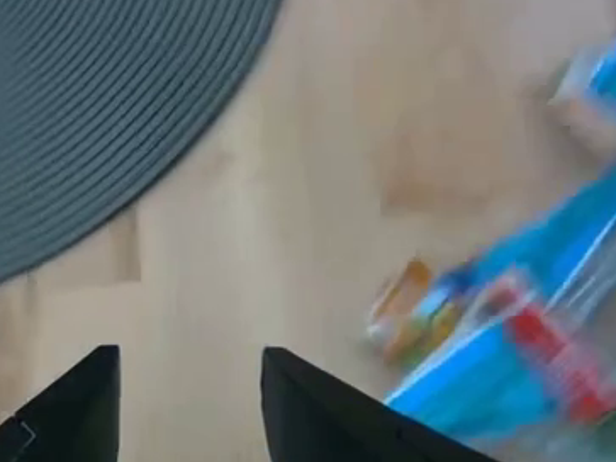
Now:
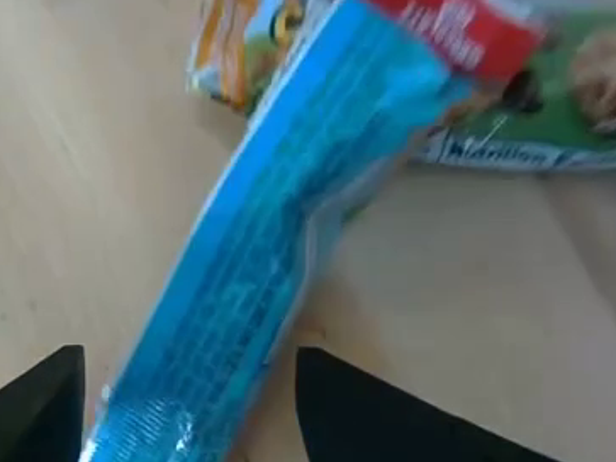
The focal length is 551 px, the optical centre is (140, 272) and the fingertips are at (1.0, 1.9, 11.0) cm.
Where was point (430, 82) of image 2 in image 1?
[532, 403]
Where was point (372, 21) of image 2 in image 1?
[502, 353]
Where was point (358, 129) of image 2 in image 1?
[481, 414]
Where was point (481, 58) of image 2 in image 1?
[573, 402]
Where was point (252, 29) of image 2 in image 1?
[417, 310]
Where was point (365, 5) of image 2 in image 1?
[501, 341]
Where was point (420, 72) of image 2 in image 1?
[526, 395]
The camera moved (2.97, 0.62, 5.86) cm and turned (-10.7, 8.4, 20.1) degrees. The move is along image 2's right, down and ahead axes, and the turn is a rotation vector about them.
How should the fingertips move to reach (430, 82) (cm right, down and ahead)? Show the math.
Same point in image 1: (532, 403)
Lens distortion: small
Without the rotation = (532, 403) rotated by (10.7, -8.4, -20.1) degrees = (423, 178)
Disparity in y = 178 - 82 = 96 px
Pixels from centre = 178 - 272 = -94 px
Depth = (focal length * move down - pixels from centre * move ahead) / disparity = (551 * 0.62 - (-94) * 5.86) / 96 = (341.62 - (-550.84)) / 96 = 892.46 / 96 = 9.3 cm
Right of the camera = (x - centre x) * depth / focal length = (430 - 140) * 9.3 / 551 = 4.9 cm
Down from the camera = (y - centre y) * depth / focal length = (82 - 272) * 9.3 / 551 = -3.2 cm
From the fingertips = (right, down, depth) - fingertips = (4.9, -3.2, 9.3) - (1.0, 1.9, 11.0) = (3.9, -5.1, -1.7) cm
Would the fingertips close on that exact spot? no
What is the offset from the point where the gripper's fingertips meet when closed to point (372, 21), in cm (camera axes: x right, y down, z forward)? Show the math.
Same point in image 1: (502, 353)
Lens distortion: small
Without the rotation = (502, 353) rotated by (10.7, -8.4, -20.1) degrees = (388, 142)
Disparity in y = 142 - 21 = 121 px
Pixels from centre = 142 - 272 = -130 px
Depth = (focal length * move down - pixels from centre * move ahead) / disparity = (551 * 0.62 - (-130) * 5.86) / 121 = (341.62 - (-761.8)) / 121 = 1103.42 / 121 = 9.1 cm
Right of the camera = (x - centre x) * depth / focal length = (372 - 140) * 9.1 / 551 = 3.8 cm
Down from the camera = (y - centre y) * depth / focal length = (21 - 272) * 9.1 / 551 = -4.1 cm
From the fingertips = (right, down, depth) - fingertips = (3.8, -4.1, 9.1) - (1.0, 1.9, 11.0) = (2.8, -6.0, -1.9) cm
Would the fingertips close on that exact spot? no
